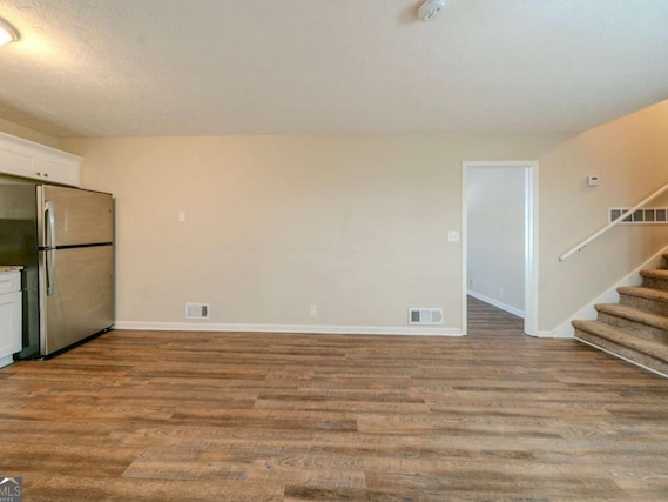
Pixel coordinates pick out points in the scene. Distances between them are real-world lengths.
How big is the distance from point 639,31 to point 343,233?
9.13 feet

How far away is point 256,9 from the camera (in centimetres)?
165

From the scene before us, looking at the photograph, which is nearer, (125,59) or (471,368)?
(125,59)

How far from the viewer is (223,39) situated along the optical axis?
188 cm

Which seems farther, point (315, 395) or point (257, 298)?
point (257, 298)

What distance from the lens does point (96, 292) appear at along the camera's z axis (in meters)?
3.37

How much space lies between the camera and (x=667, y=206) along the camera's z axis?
145 inches

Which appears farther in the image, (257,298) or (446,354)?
(257,298)

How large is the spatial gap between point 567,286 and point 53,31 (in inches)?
205

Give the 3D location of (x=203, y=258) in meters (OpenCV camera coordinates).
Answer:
(-1.66, 0.09, 3.77)

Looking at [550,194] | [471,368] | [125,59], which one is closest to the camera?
[125,59]

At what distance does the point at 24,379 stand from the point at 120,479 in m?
1.81

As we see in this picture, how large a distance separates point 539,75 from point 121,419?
387 cm

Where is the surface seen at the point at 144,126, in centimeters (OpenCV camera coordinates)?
(-216, -142, 336)

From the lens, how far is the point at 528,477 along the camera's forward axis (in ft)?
5.06

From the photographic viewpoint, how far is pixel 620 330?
3322 mm

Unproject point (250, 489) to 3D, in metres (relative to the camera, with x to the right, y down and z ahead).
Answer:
(-0.40, 1.13, 1.42)

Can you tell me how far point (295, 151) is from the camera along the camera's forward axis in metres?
3.73

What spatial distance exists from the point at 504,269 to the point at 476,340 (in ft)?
7.02

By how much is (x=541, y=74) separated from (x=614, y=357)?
9.15 ft

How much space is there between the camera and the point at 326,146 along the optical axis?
3.73 m

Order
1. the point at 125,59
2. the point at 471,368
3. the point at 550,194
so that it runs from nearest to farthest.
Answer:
the point at 125,59
the point at 471,368
the point at 550,194

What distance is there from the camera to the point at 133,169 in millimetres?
3739
